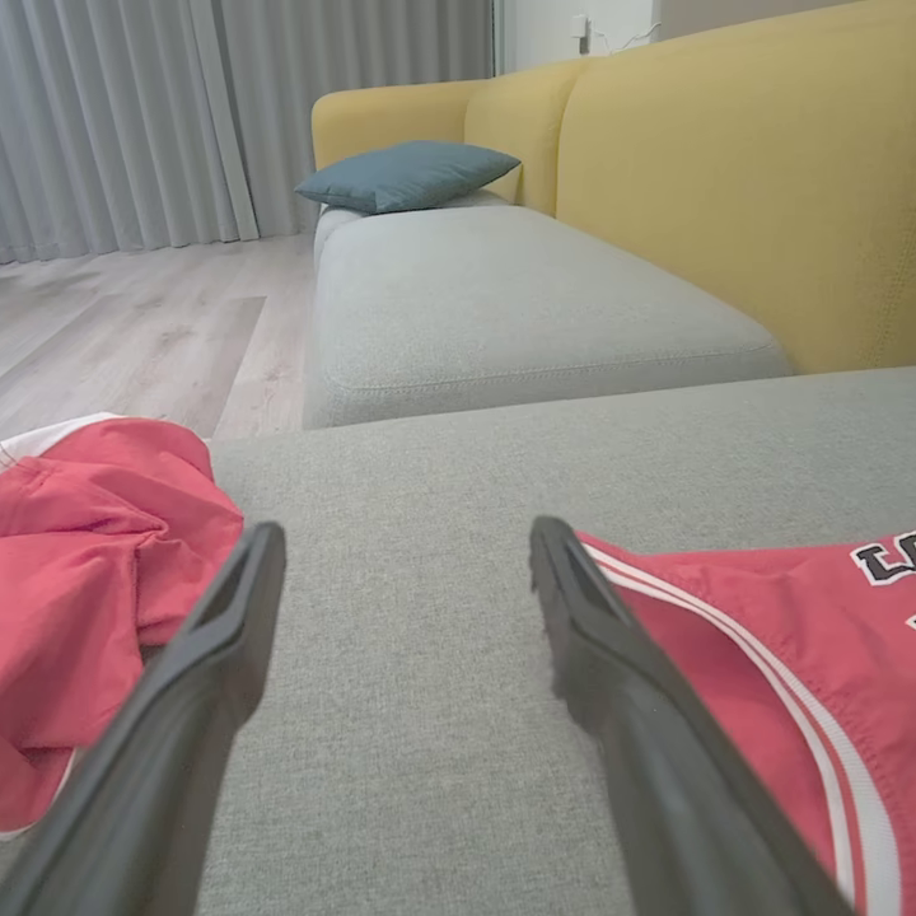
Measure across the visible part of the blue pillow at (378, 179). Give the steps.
True size: about 65.7 cm
Edges: (296, 188), (519, 164)
Apparent size = sqrt((519 - 296)^2 + (188 - 164)^2) = 224 px
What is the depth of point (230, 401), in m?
1.53
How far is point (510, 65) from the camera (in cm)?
290.2
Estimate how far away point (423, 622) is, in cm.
29.3
